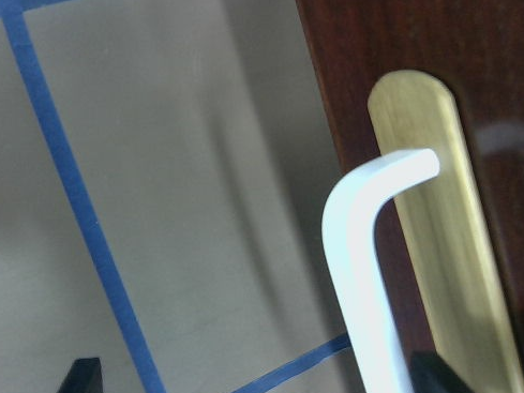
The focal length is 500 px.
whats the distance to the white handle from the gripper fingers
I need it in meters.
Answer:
0.065 meters
